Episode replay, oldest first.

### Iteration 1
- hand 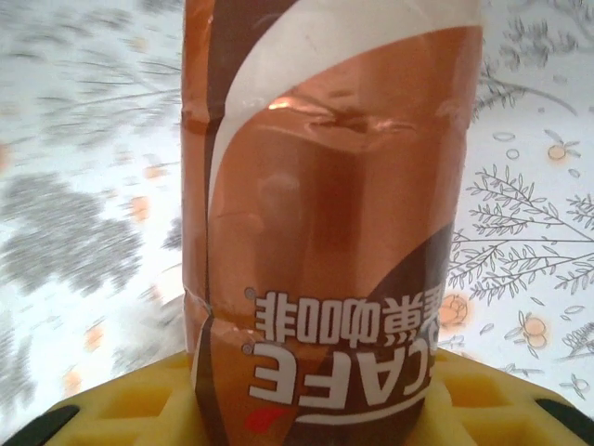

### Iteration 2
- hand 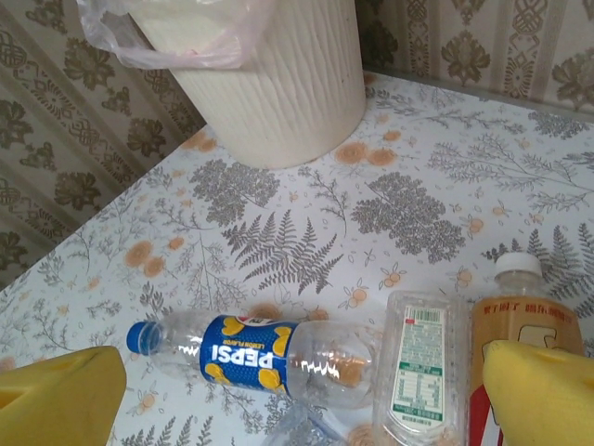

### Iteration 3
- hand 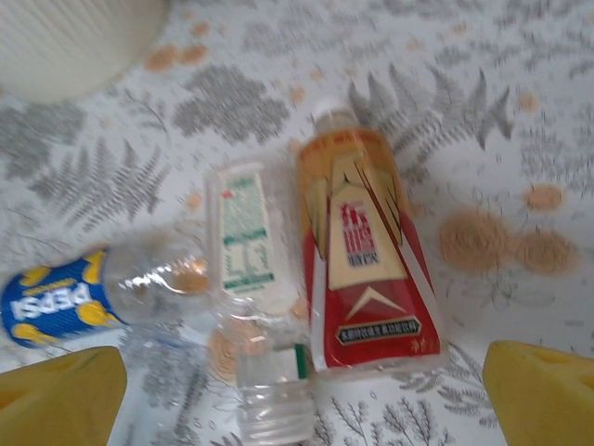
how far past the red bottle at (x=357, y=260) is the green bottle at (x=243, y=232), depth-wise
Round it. It's 3 cm farther away.
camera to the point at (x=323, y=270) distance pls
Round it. The point at (x=323, y=270) sits about 18 cm away.
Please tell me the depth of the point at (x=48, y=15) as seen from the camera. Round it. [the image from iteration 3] Estimated at 32 cm.
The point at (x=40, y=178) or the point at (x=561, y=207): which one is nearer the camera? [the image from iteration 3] It's the point at (x=561, y=207).
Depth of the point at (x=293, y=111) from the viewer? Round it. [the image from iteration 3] Maybe 32 cm.
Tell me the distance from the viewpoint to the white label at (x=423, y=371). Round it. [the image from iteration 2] I'd say 23 cm.
